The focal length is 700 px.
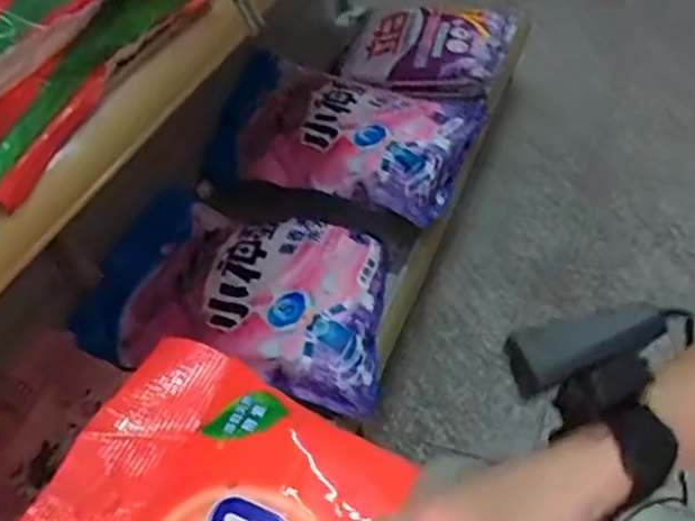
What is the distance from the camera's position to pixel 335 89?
1.094 metres

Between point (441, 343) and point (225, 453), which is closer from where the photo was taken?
point (225, 453)

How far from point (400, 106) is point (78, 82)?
2.467 ft

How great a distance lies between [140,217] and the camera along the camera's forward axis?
1.031 metres

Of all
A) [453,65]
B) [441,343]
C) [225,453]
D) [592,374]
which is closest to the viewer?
[592,374]

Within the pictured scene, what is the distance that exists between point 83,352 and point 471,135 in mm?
620

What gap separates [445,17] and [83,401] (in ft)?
2.941

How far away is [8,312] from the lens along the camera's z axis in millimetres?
828

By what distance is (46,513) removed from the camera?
0.384m

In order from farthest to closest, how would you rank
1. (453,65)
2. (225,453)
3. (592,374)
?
(453,65)
(225,453)
(592,374)

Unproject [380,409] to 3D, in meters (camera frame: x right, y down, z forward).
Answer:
(0.046, 0.209, 0.975)

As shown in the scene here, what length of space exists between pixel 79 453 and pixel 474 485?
22.5 cm

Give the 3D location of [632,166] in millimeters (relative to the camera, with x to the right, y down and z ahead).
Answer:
(569, -187, 1365)

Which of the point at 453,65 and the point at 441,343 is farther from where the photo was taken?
the point at 453,65

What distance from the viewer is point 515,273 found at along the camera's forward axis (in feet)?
3.755

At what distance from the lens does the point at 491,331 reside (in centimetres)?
103.5

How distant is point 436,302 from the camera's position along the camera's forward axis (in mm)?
1082

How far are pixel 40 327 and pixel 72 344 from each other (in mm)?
40

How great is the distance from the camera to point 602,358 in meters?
0.314

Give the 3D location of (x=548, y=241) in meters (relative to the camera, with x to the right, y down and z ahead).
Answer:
(0.343, -0.032, 1.175)

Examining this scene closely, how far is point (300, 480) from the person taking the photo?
1.249ft

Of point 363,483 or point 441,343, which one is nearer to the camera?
point 363,483

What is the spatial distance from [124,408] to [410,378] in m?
0.629
